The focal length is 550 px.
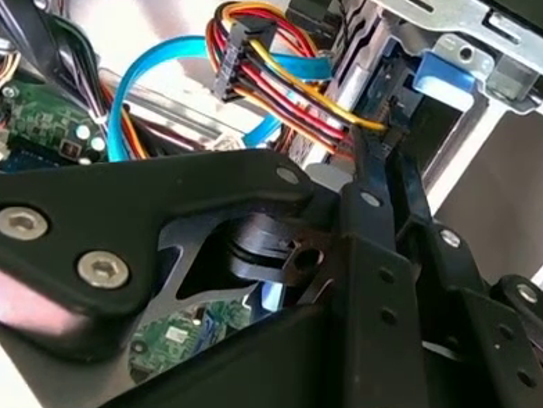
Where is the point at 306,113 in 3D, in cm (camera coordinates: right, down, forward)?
(1.0, -2.5, 15.3)

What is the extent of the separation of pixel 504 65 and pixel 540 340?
83 millimetres

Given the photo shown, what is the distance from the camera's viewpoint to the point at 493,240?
236 millimetres

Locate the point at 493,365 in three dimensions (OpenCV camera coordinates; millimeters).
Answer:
(34, 25, 80)

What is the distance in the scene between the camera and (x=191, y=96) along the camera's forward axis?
0.323 metres

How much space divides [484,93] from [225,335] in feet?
0.828

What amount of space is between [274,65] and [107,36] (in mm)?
190

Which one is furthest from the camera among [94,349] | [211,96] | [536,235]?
[211,96]

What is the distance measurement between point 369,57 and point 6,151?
0.751 ft

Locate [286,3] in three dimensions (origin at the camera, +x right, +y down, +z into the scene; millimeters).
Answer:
(8, -107, 293)

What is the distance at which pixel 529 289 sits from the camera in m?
0.113

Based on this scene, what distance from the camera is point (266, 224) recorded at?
0.366ft

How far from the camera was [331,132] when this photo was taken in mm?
154

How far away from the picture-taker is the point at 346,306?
0.270ft

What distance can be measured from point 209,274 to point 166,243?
2.4 cm

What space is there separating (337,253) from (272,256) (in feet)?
0.061

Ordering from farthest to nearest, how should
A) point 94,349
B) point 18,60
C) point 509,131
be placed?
point 18,60
point 509,131
point 94,349

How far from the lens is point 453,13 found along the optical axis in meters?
0.127

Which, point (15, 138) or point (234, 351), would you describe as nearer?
point (234, 351)

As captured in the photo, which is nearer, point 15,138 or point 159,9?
point 159,9

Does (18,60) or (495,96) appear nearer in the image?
(495,96)

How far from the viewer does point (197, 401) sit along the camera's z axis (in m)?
0.067

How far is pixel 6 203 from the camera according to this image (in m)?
0.078
